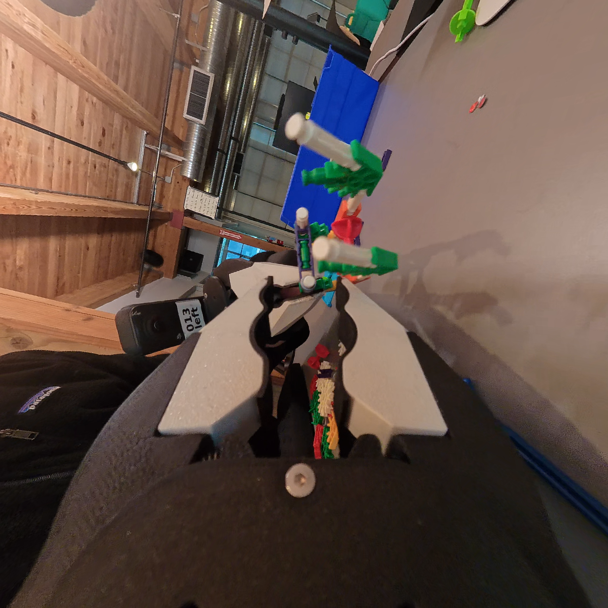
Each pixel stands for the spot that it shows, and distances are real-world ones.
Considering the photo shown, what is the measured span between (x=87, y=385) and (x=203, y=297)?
211mm

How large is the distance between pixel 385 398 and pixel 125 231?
509.1 cm

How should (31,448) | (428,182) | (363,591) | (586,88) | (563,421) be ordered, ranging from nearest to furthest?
1. (363,591)
2. (563,421)
3. (586,88)
4. (428,182)
5. (31,448)

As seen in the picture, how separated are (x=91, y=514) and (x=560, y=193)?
181 mm

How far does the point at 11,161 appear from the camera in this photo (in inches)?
88.36

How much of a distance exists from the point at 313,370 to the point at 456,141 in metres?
0.308

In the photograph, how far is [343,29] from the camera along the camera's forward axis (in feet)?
7.574

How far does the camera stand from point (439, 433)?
62mm

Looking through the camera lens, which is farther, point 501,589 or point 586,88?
point 586,88

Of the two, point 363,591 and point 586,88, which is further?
point 586,88

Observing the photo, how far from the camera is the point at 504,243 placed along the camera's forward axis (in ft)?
0.414

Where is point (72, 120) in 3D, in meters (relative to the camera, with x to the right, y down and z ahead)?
(-2.453, -1.943, 2.701)

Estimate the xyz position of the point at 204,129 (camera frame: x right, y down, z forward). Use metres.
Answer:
(-1.629, -2.843, 4.160)

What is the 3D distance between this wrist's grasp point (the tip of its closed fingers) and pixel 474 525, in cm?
12.4

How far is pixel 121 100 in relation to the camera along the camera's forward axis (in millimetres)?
2794

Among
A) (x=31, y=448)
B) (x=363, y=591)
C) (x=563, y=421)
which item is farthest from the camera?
(x=31, y=448)

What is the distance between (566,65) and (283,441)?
407mm

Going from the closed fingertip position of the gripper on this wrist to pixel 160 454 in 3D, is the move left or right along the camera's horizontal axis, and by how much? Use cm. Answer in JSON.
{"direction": "left", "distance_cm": 3.3}

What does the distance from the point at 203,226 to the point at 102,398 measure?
16.981 ft

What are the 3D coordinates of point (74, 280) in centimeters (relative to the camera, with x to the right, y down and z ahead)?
(-303.6, -30.8, 337.1)

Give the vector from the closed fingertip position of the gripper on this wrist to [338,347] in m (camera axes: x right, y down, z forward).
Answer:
(0.041, 0.067, 0.150)

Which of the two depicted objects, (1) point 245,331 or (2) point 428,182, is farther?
(2) point 428,182

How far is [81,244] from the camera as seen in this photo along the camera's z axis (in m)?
3.284

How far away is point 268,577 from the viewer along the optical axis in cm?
3.8

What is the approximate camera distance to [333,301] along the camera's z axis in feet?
1.237

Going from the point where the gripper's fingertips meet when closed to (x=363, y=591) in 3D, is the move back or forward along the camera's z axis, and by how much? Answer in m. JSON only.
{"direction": "back", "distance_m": 0.115}

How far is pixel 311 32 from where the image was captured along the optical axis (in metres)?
0.791
